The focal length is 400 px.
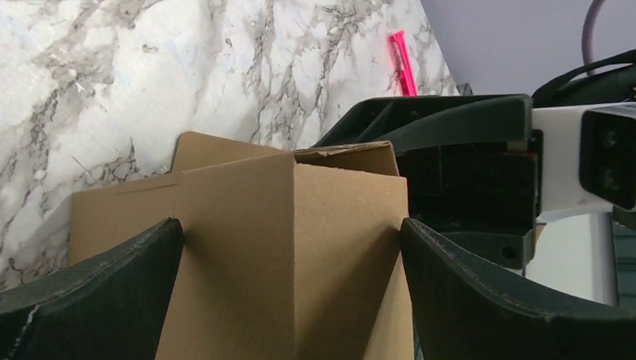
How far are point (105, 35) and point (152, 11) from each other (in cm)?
4.6

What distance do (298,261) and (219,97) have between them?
24.7 centimetres

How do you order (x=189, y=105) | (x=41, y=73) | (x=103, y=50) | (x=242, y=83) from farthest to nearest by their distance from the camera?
(x=242, y=83) > (x=189, y=105) > (x=103, y=50) > (x=41, y=73)

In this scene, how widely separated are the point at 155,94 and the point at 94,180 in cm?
7.7

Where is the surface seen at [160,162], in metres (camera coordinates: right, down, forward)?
(-0.114, -0.013, 0.285)

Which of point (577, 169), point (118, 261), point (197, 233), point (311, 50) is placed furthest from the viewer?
point (311, 50)

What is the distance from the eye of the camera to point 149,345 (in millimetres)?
118

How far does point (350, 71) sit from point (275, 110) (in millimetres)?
158

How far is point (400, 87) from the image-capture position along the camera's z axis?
616 millimetres

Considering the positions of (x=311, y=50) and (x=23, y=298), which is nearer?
(x=23, y=298)

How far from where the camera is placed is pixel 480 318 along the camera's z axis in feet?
0.273

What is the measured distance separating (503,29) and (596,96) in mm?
570

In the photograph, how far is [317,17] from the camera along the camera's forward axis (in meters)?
0.457

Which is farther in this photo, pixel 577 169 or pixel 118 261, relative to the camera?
pixel 577 169

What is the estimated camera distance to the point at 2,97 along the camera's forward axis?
212mm

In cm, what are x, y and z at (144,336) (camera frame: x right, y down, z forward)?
(-5.0, 4.5, 11.3)

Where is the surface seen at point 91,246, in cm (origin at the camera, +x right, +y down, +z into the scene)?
(-12.0, 3.5, 20.7)

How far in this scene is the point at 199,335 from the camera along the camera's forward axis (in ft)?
0.458

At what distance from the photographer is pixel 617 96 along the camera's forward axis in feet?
0.780

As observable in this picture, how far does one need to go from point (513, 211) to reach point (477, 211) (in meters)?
0.019

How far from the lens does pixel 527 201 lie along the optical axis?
214mm

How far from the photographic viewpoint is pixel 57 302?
75mm

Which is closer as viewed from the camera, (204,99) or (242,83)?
(204,99)
